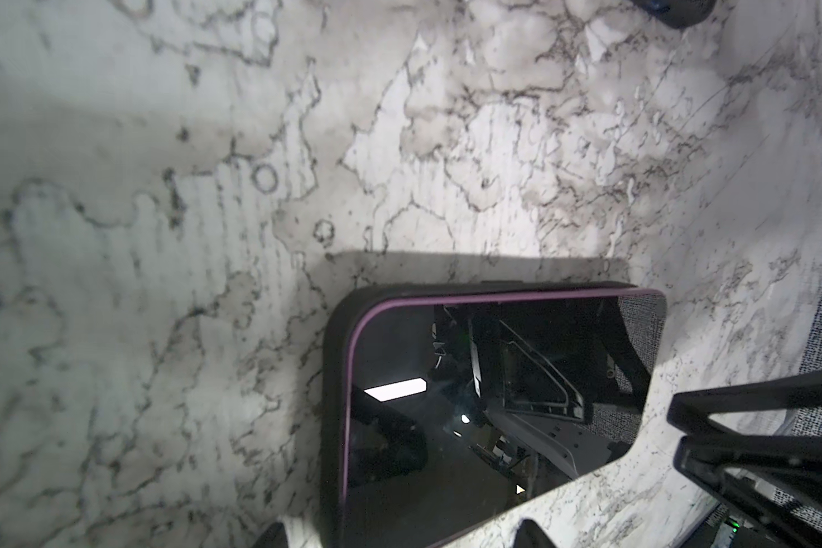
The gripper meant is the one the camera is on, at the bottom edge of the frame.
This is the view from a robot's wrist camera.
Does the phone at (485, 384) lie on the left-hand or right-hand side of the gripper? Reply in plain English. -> Measured against the claw, the phone at (485, 384) lies right.
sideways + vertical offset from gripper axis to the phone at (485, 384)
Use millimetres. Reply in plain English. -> In gripper coordinates, pointing the fingers straight at the phone at (485, 384) calls for a shift of 27 mm to the right and 25 mm up.
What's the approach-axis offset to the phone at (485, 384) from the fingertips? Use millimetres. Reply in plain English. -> Counting only the direction the gripper points, the phone at (485, 384) is ahead of the jaw tips by 30 mm.
